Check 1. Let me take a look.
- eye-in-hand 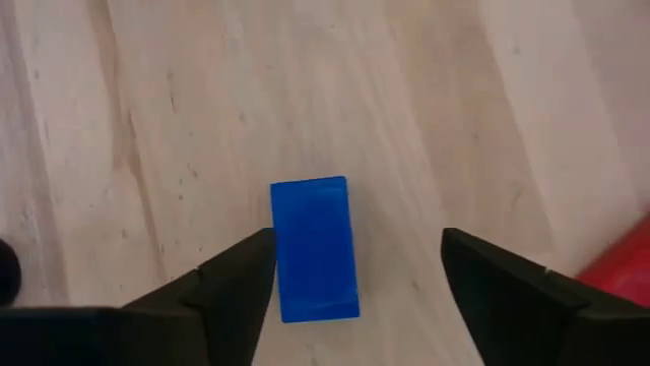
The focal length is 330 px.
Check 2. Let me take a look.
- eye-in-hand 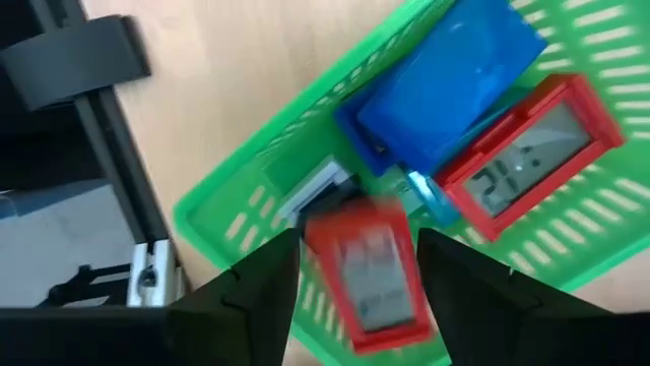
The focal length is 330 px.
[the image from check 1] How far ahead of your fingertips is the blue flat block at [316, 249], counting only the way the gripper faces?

Approx. 0.024 m.

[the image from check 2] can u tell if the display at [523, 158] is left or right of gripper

Right.

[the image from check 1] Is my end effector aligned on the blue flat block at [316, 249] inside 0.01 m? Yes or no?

No.

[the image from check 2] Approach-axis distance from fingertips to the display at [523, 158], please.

Approx. 0.027 m.

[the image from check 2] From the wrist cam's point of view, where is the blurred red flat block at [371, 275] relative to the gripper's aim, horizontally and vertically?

Right by 0.004 m, down by 0.009 m.

